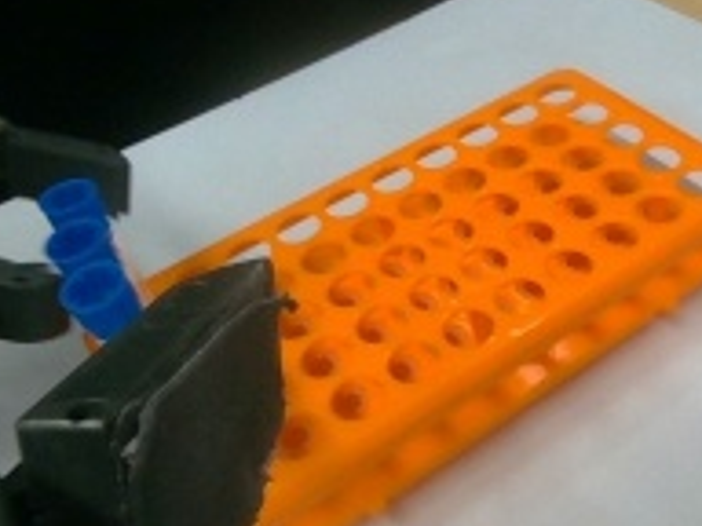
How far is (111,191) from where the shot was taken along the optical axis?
0.299 metres

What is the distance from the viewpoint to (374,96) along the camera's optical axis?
48.0 cm

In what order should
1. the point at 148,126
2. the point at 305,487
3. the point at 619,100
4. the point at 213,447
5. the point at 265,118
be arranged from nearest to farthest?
the point at 213,447 → the point at 305,487 → the point at 619,100 → the point at 265,118 → the point at 148,126

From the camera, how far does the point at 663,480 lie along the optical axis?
26.3 cm

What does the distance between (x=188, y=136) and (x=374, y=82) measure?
11.4cm

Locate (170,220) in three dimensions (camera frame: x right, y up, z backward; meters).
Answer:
(-0.091, 0.022, -0.437)

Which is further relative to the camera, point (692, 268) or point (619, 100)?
point (619, 100)

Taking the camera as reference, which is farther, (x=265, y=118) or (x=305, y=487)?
(x=265, y=118)

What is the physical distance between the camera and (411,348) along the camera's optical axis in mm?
274

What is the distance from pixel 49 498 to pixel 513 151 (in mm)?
295

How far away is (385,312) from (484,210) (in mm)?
63

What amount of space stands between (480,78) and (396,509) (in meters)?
0.279

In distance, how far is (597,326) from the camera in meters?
0.288

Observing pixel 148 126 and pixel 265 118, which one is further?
pixel 148 126

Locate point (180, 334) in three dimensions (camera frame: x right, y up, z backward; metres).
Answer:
(-0.015, -0.007, -0.079)

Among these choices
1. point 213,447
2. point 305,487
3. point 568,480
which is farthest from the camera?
point 568,480

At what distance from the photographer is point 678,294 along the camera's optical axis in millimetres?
297

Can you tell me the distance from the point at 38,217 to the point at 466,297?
27.9 centimetres

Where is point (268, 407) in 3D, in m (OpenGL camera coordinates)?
(-0.009, -0.016, -0.092)

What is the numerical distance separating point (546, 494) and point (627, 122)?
16.4 centimetres

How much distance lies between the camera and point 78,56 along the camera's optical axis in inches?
42.99

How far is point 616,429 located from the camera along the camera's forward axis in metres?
0.282

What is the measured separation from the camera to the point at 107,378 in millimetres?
73
